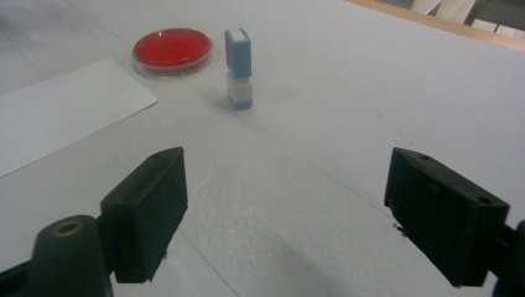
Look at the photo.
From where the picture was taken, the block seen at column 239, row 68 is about 20 cm away.
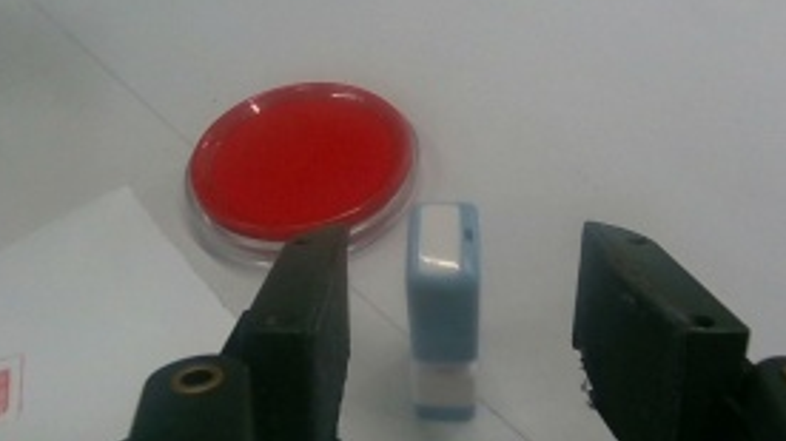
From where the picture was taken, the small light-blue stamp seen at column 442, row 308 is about 12 cm away.
